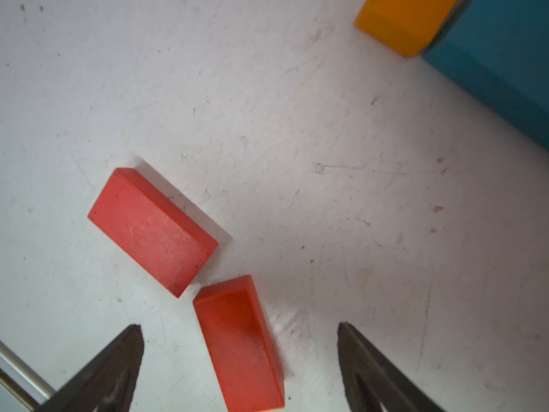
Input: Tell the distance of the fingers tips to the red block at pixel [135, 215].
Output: 73 millimetres
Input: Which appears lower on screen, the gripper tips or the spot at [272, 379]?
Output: the spot at [272, 379]
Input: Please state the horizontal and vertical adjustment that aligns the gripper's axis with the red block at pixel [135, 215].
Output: left by 54 millimetres; up by 34 millimetres
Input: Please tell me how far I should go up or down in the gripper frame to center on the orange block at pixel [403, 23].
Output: up by 107 millimetres
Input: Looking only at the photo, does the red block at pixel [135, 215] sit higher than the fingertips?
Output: yes
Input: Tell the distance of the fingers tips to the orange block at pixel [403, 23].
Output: 130 millimetres
